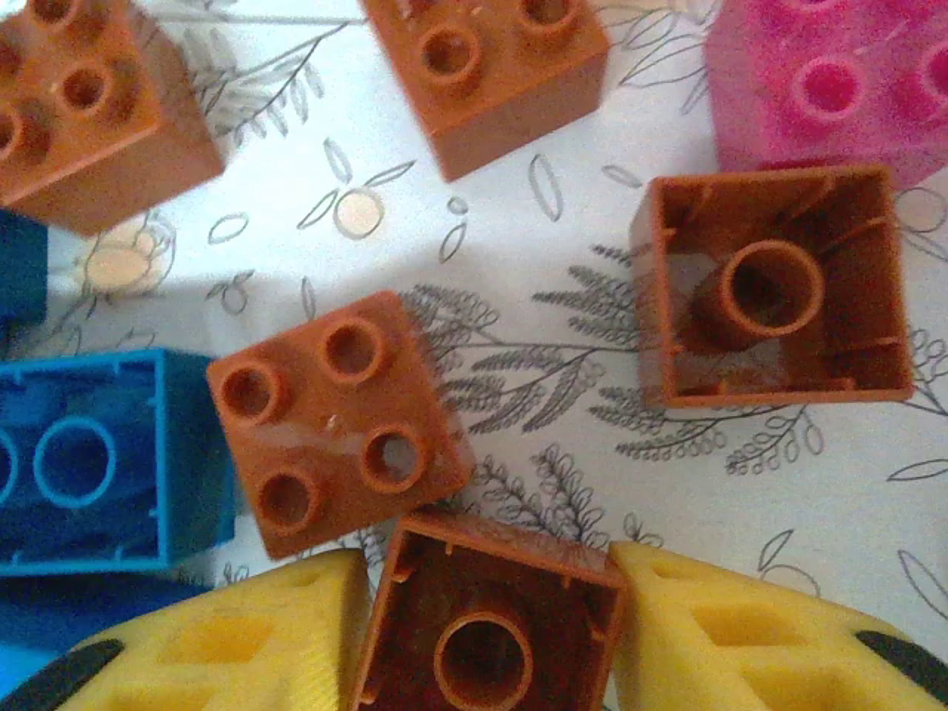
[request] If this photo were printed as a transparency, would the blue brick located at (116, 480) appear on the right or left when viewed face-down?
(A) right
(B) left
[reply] A
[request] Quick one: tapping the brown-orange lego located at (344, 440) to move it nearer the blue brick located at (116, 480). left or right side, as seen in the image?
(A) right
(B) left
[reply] A
